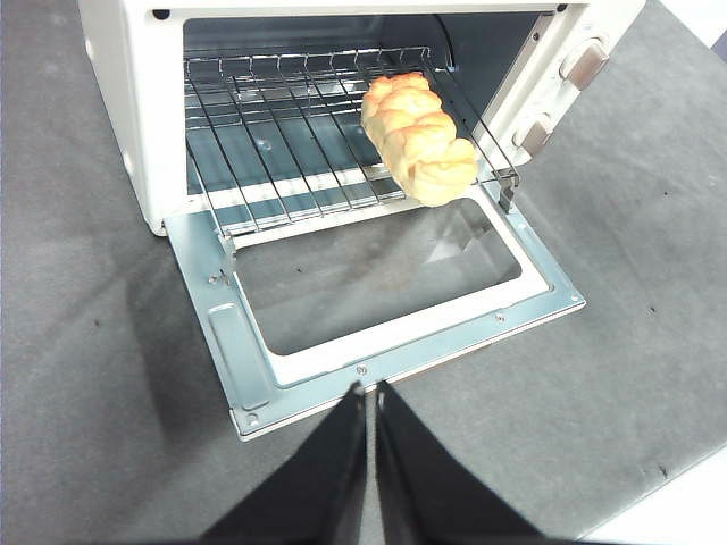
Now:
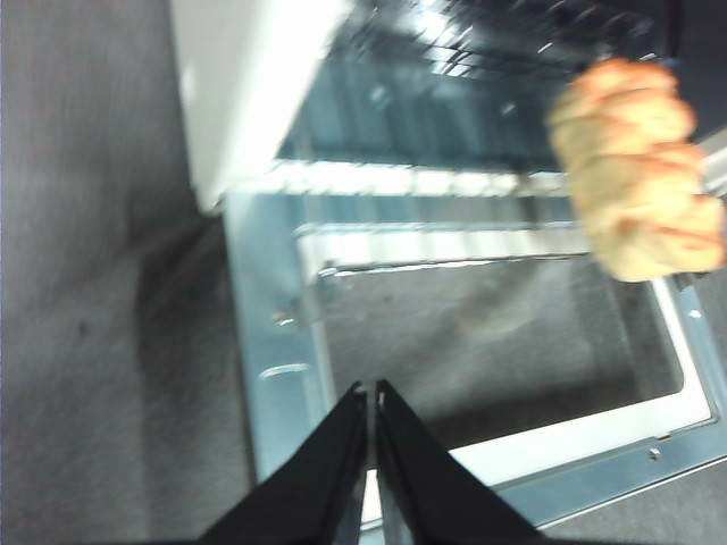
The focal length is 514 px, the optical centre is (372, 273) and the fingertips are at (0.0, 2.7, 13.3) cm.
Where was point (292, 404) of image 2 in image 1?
[232, 327]
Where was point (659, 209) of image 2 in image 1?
[428, 154]
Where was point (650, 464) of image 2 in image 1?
[496, 324]
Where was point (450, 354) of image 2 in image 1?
[351, 294]
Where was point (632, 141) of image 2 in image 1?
[402, 119]
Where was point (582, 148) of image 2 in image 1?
[378, 133]
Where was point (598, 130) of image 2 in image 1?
[382, 119]
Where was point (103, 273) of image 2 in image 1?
[104, 290]
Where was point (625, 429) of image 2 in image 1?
[475, 306]
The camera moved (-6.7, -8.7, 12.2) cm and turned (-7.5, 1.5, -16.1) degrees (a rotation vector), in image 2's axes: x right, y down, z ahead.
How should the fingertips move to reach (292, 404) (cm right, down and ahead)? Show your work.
Match in image 1: (232, 327)
Lens distortion: small
Without the rotation = (232, 327) rotated by (7.5, -1.5, 16.1) degrees = (217, 217)
Shift in y = 217 - 404 = -187 px
Pixels from centre = 217 - 273 = -56 px
Depth = (focal length * move down - pixels from centre * move ahead) / shift = (514 * (-8.7) - (-56) * 12.2) / (-187) = (-4471.8 - (-683.2)) / (-187) = -3788.6 / (-187) = 20.3 cm
Right of the camera = (x - centre x) * depth / focal length = (292 - 372) * 20.3 / 514 = -3.2 cm
Down from the camera = (y - centre y) * depth / focal length = (404 - 273) * 20.3 / 514 = 5.2 cm
Offset = (right, down, depth) - fingertips = (-3.2, 5.2, 20.3) - (0.0, 2.7, 13.3) = (-3.2, 2.5, 7.0) cm
Would the fingertips close on that exact spot? no
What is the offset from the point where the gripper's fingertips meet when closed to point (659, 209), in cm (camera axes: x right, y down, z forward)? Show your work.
Match in image 1: (428, 154)
Lens distortion: small
Without the rotation = (428, 154) rotated by (7.5, -1.5, 16.1) degrees = (458, 101)
Shift in x = 458 - 659 = -201 px
Pixels from centre = 458 - 372 = 86 px
Depth = (focal length * move right - pixels from centre * move ahead) / shift = (514 * (-6.7) - 86 * 12.2) / (-201) = (-3443.8 - 1049.2) / (-201) = -4493 / (-201) = 22.4 cm
Right of the camera ≈ 12.4 cm
Down from the camera ≈ -2.7 cm
Offset = (right, down, depth) - fingertips = (12.4, -2.7, 22.4) - (0.0, 2.7, 13.3) = (12.4, -5.4, 9.1) cm
Would the fingertips close on that exact spot? no
